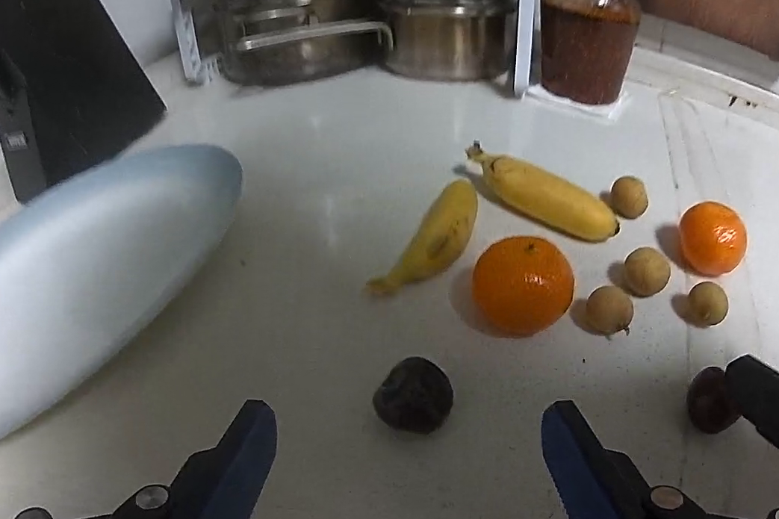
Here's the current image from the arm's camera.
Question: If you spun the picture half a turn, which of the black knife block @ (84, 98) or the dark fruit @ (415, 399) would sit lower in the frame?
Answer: The black knife block.

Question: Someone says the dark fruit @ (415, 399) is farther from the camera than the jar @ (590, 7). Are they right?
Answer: No.

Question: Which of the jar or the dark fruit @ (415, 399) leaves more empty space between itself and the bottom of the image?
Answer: The jar.

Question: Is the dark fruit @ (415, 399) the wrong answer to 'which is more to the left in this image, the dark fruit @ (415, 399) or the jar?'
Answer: No.

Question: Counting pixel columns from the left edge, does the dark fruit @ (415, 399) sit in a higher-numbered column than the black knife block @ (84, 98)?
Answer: Yes.

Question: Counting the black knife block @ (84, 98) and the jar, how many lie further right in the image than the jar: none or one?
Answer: None.

